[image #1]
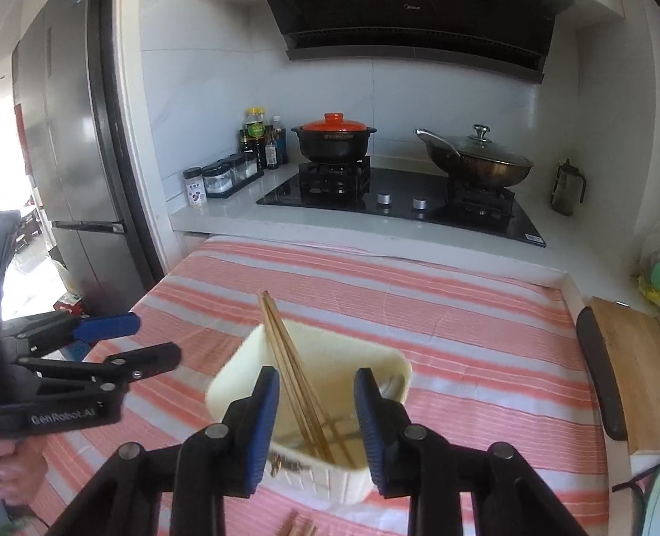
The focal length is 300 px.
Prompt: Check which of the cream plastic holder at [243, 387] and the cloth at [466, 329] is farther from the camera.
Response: cloth

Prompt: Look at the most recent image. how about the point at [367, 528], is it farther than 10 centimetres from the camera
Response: yes

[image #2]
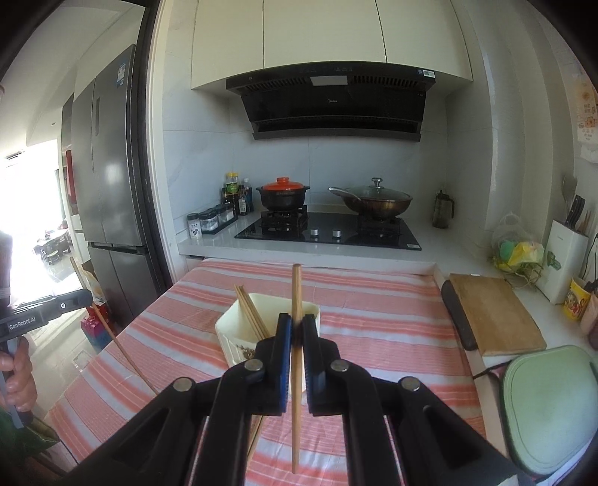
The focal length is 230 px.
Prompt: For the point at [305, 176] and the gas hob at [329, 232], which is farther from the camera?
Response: point at [305, 176]

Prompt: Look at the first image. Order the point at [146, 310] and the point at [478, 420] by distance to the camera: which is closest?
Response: point at [478, 420]

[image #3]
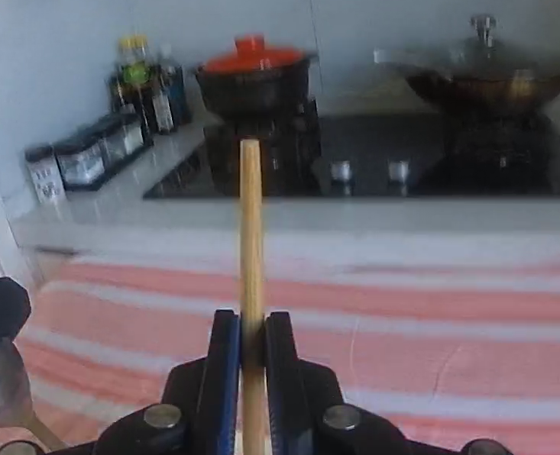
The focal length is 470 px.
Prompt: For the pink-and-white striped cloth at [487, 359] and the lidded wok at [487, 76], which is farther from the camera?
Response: lidded wok

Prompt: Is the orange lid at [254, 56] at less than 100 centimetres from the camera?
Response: yes

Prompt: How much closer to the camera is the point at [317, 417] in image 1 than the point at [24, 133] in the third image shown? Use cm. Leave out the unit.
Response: 51.7

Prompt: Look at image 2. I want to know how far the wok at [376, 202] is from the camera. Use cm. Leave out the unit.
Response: 81.9

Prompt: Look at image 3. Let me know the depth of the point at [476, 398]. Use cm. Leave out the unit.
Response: 39.6

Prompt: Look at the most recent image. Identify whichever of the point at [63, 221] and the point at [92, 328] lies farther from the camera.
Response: point at [63, 221]

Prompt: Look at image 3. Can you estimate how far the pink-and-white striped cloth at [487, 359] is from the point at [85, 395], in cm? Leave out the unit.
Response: 42.5

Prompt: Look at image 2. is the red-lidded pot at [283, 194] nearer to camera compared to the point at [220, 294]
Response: no

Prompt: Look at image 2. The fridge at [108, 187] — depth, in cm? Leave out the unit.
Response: 84.9

